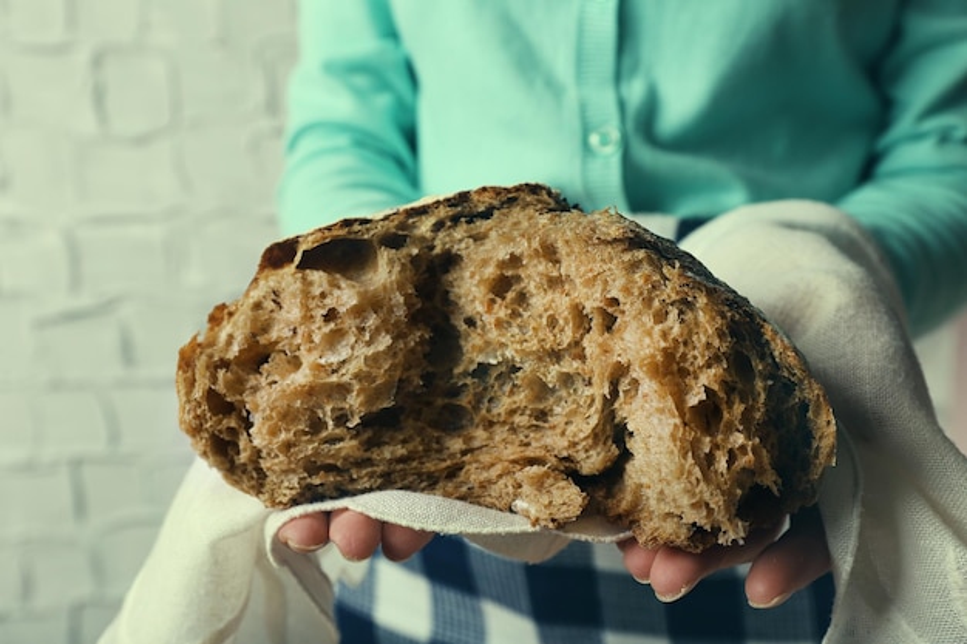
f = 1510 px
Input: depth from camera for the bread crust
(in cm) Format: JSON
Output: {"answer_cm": 52.7}
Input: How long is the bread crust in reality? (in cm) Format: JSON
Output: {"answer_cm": 22.0}
